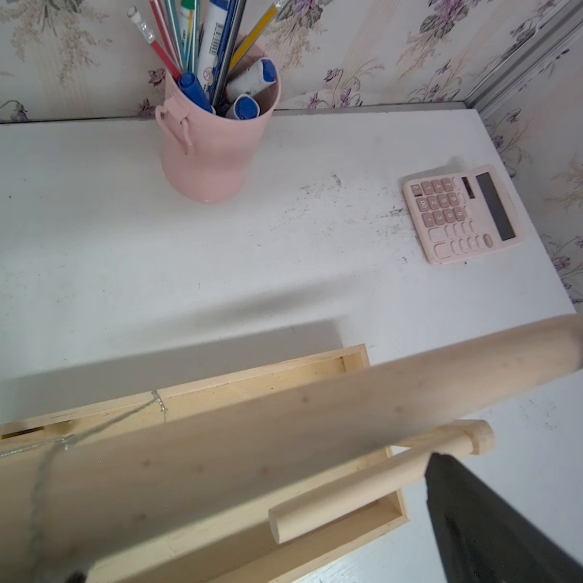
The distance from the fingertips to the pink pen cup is 243 millimeters.
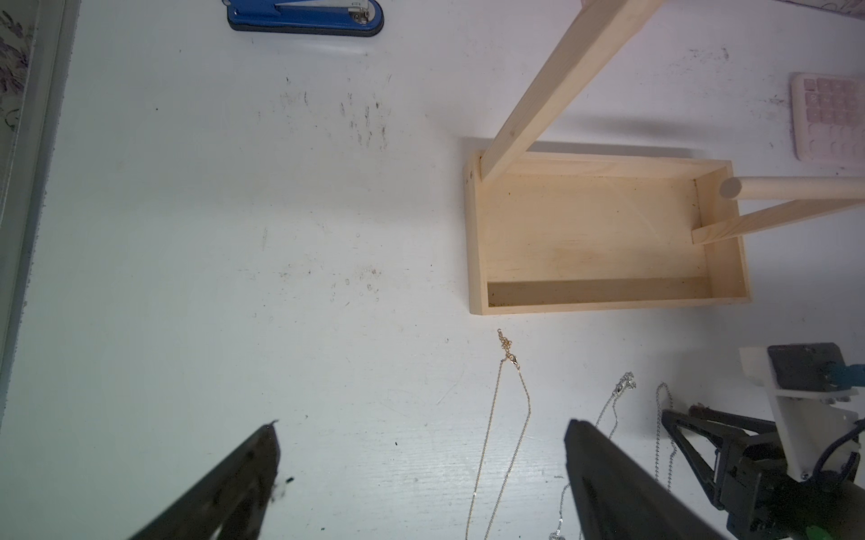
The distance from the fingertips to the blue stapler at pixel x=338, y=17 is 381 millimeters.
